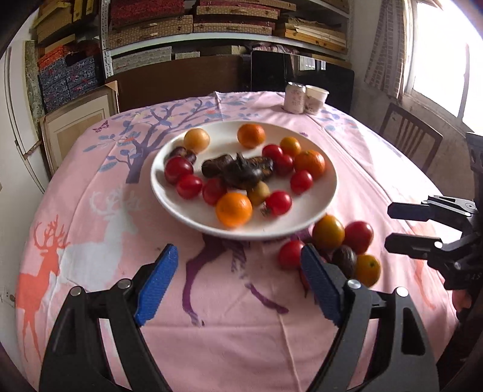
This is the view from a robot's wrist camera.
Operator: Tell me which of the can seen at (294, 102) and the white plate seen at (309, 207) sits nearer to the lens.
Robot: white plate
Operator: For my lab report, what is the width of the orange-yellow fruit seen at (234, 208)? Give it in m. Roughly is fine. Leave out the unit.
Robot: 0.04
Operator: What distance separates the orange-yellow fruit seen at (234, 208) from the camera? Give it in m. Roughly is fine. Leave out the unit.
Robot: 0.18
